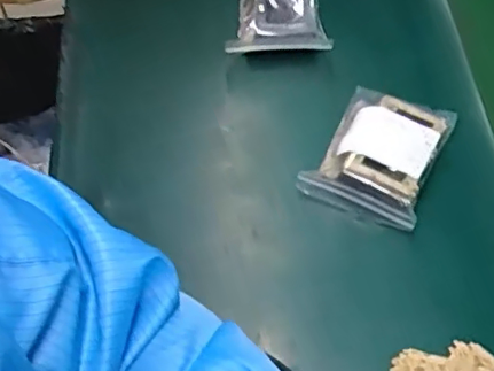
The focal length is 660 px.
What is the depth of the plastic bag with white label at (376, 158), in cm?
50.8
